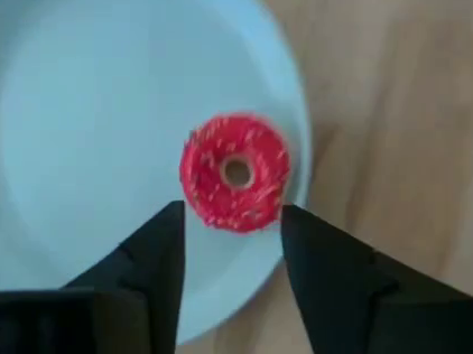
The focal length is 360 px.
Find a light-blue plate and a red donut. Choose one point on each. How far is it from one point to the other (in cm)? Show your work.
Light-blue plate: at (116, 44), depth ≈ 17.9 cm
Red donut: at (235, 156), depth ≈ 15.5 cm
Offset in the image plane ≈ 7.9 cm
Depth offset = 17.9 − 15.5 = 2.4 cm
Distance = √(offset in the image plane² + depth offset²) = √(7.9² + 2.4²) = 8.3 cm
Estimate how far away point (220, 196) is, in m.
0.15
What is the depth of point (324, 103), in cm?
16.3
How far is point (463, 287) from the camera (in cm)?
15.5
